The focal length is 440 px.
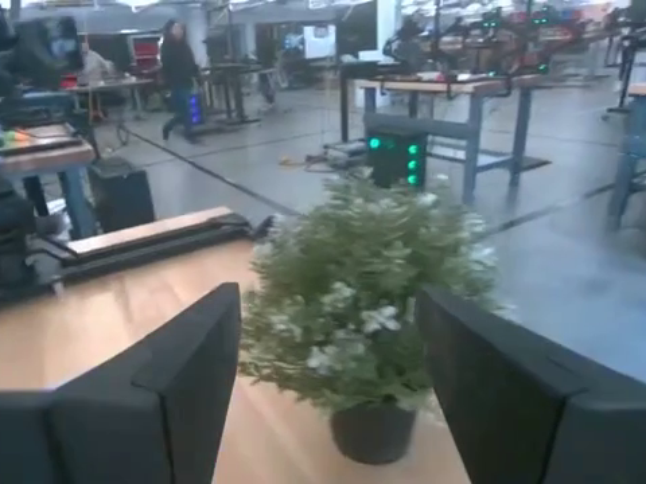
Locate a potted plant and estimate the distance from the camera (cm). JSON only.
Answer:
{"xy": [330, 342], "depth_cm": 26.0}

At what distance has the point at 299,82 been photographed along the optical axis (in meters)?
4.711

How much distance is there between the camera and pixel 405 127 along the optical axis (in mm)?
3426

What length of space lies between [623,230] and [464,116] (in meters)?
1.285

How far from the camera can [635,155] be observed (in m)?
2.697

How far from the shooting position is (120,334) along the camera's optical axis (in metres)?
0.507

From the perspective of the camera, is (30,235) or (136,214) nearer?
(30,235)

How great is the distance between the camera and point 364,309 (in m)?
0.254

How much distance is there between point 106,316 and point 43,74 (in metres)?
0.306

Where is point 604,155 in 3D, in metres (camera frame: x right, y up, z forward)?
(2.455, 0.763, 4.034)

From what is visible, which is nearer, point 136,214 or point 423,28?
point 136,214

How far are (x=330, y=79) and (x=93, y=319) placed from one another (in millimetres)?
4598

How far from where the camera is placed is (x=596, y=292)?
2199 mm

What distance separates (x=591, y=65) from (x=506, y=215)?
2.419m

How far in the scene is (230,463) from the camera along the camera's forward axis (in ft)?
1.125

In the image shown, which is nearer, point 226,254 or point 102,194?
point 226,254

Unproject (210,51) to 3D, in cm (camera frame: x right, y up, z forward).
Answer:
(-121.8, 205.9, 455.7)

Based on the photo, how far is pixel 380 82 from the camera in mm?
3430
